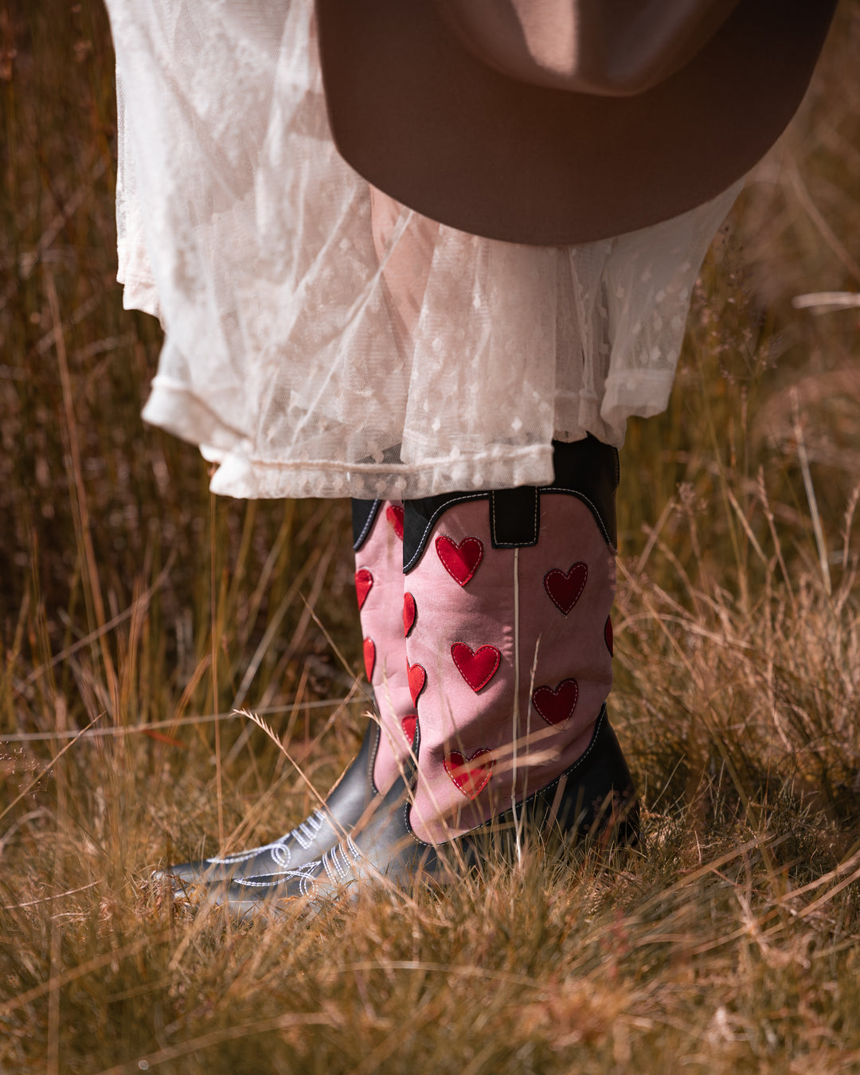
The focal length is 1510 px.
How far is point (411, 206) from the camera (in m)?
0.836
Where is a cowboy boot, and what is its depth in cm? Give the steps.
Location: (494, 686)
Edges: (406, 886), (596, 441)
Size in the image = sqrt((596 - 406)**2 + (886 - 441)**2) = 484 px
Real size ~ 30.8 cm
Distance from the camera = focal length * real size / size in the image = 1510 * 30.8 / 484 = 96.1 cm
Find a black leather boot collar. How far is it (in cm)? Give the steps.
Location: (524, 502)
Edges: (403, 537), (618, 474)
Size in the image = sqrt((618 - 403)**2 + (537 - 474)**2) = 224 px
Real size ~ 14.1 cm
Distance from the camera = focal length * real size / size in the image = 1510 * 14.1 / 224 = 95.0 cm
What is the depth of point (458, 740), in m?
0.954
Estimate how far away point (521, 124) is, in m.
0.840
